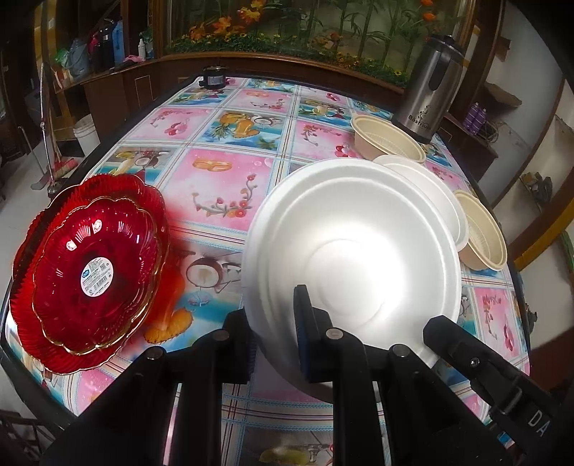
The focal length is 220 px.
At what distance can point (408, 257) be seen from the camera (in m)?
0.13

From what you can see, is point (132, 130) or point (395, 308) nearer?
point (395, 308)

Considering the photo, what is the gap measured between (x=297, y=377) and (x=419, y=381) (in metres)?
0.05

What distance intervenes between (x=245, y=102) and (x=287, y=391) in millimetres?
489

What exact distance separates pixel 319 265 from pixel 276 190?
58 mm

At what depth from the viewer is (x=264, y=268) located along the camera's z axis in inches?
3.77

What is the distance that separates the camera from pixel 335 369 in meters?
0.06

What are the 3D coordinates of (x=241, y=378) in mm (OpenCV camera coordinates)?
(-12, 50, 64)

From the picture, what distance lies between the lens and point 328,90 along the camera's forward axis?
1.723 ft

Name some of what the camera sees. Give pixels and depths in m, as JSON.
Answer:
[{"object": "white plate", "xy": [351, 251], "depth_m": 0.143}]

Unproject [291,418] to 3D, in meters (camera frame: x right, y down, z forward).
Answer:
(0.011, 0.134, 0.120)

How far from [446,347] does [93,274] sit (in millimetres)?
274

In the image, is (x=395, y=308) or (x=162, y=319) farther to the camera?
(x=162, y=319)

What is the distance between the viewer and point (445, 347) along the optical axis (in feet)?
0.24

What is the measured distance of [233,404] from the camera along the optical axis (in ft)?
0.40

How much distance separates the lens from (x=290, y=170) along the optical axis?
0.28 meters

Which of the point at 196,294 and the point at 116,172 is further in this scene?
the point at 116,172

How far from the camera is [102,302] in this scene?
0.15 metres
